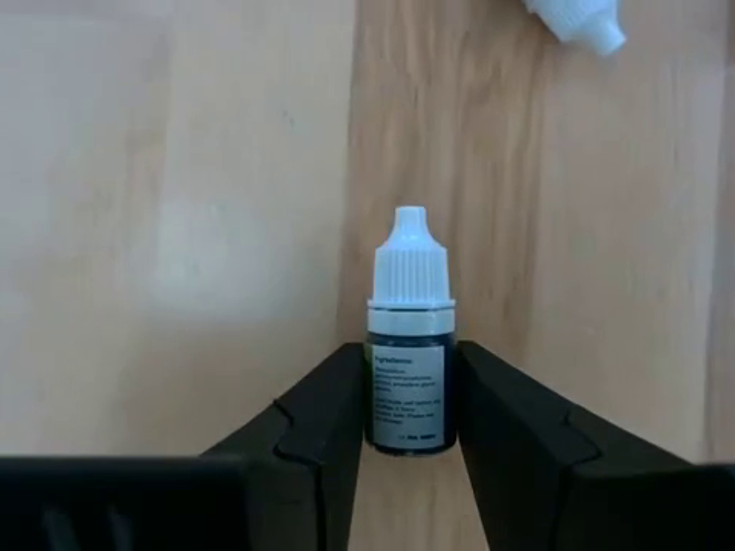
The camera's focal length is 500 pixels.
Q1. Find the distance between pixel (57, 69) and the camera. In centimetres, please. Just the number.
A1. 11.5

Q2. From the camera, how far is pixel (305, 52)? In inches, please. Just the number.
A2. 4.6

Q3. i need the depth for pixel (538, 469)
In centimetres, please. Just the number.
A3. 6.3

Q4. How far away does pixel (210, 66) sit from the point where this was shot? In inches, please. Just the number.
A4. 4.6

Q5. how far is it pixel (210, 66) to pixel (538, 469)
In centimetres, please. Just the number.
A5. 10.8

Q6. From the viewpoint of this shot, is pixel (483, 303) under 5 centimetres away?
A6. No.

